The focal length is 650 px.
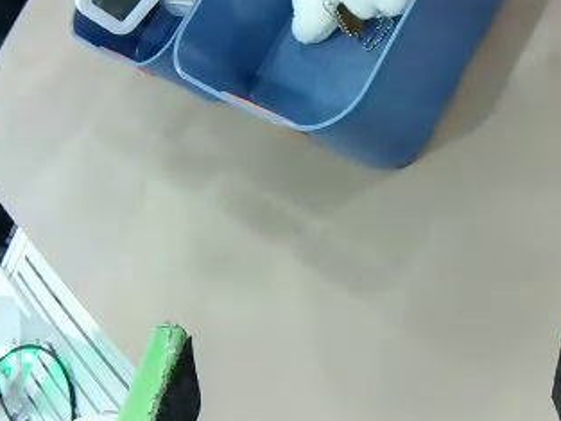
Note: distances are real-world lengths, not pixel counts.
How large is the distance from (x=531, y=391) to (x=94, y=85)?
59.3 cm

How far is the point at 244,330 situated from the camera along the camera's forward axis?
492mm

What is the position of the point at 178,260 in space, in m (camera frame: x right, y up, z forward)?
(-0.089, -0.044, 0.560)

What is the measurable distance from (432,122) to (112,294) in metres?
0.34

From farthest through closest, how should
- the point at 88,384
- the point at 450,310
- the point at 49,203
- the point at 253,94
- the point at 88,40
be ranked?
1. the point at 88,384
2. the point at 49,203
3. the point at 88,40
4. the point at 253,94
5. the point at 450,310

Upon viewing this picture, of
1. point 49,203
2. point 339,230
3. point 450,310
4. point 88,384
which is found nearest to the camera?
point 450,310

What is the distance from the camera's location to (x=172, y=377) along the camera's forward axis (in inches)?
4.73

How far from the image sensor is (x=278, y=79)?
0.54 metres

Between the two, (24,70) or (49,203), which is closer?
(49,203)

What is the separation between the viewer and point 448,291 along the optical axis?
0.40m

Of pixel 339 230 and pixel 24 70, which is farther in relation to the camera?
pixel 24 70

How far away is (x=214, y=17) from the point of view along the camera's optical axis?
50.6cm

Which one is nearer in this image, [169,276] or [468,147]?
[468,147]

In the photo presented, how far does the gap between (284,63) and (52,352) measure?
1.872ft

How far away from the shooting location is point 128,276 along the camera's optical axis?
59.5 cm

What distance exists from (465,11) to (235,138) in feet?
0.77

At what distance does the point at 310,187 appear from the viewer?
494 mm

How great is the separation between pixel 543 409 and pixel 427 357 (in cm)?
8.3

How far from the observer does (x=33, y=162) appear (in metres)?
0.78

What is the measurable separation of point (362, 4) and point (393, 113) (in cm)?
10.0

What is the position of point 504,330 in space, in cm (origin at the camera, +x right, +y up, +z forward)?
(13.3, -7.3, 36.9)

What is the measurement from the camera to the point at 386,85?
37.6cm

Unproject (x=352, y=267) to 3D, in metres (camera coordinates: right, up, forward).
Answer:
(0.049, -0.040, 0.450)
